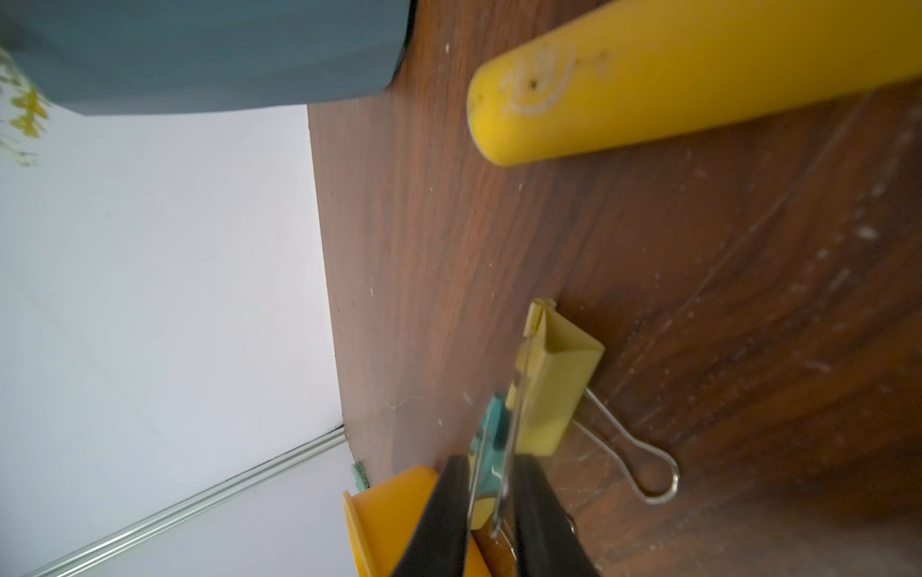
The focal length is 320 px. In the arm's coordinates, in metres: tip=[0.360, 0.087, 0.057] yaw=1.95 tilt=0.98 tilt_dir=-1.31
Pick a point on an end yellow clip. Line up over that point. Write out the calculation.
End yellow clip: at (559, 385)
Going straight down, the gripper lands at: (545, 433)
Offset right in the image ~ 0.003 m
Offset up in the image ~ 0.019 m
Image right, in the arm's axes = (cos(yaw), sin(yaw)) = (cos(1.95), sin(1.95)) = (-0.370, 0.929)
Image up, in the arm's axes = (-sin(yaw), cos(yaw)) = (-0.929, -0.370)
Move = offset right * image right + offset up * image up = 0.003 * (-0.370, 0.929) + 0.019 * (-0.929, -0.370) = (-0.019, -0.004) m
Target = tip + move = (0.360, 0.087) + (-0.019, -0.004) = (0.341, 0.083) m
Distance to move = sqrt((-0.019)**2 + (-0.004)**2) = 0.019 m
Lined up before moving (within 0.02 m)? 0.019 < 0.02, so yes
